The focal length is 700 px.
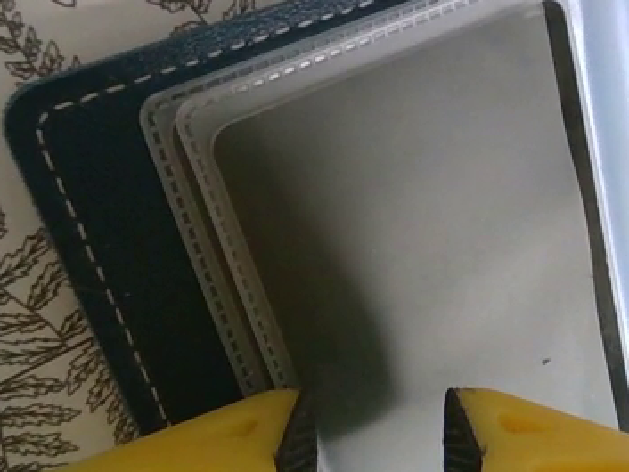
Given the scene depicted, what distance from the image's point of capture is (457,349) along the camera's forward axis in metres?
0.10

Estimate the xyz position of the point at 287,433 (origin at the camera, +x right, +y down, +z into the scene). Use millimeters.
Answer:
(-3, 22, 81)

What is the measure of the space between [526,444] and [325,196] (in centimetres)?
3.7

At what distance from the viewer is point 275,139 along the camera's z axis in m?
0.08

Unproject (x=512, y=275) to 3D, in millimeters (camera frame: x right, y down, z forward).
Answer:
(30, 6, 105)

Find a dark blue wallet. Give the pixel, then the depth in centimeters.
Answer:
(111,180), 8.1 centimeters

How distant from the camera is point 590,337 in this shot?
4.55 inches

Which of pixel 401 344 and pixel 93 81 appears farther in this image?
pixel 401 344

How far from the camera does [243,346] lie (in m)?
0.09

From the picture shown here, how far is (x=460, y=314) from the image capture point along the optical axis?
10.3cm

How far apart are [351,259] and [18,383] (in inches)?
1.74

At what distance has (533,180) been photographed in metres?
0.10

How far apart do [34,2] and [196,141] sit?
24mm

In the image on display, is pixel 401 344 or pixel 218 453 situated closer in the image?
pixel 218 453

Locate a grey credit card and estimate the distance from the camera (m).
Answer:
(414,218), 0.095 m

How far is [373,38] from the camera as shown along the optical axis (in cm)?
8.6

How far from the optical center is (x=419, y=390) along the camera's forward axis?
4.11 inches

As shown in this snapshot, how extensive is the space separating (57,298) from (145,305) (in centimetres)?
1.2
